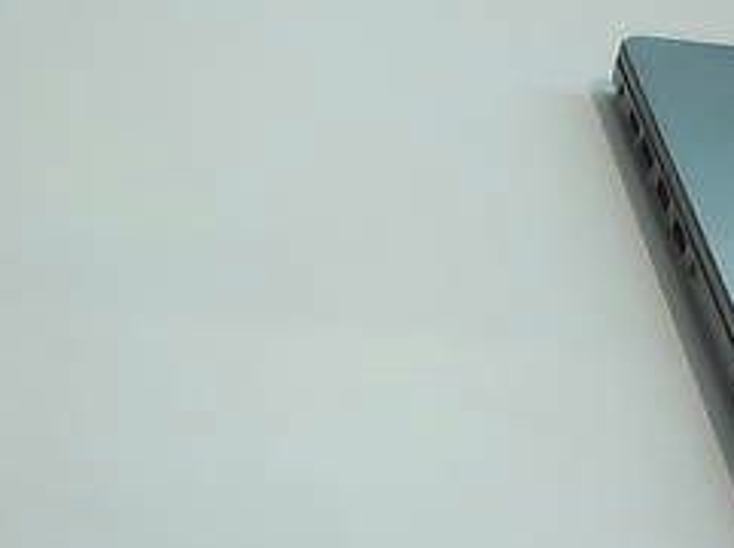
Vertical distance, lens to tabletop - 24.0 cm
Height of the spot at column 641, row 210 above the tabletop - 0.0 cm
